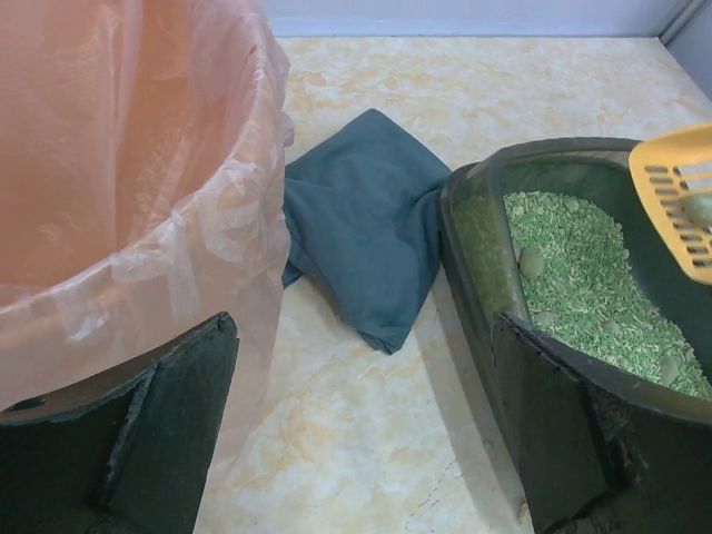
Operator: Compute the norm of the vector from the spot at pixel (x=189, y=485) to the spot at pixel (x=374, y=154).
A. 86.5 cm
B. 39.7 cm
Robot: B
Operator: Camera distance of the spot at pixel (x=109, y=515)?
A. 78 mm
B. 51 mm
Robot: A
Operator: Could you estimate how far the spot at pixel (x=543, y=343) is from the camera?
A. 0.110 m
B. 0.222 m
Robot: A
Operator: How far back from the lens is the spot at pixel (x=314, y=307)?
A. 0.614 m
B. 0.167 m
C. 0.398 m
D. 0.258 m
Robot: C
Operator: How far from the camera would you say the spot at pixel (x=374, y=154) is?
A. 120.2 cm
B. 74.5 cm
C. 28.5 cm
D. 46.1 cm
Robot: D
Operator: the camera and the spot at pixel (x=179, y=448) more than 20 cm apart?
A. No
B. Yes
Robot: A
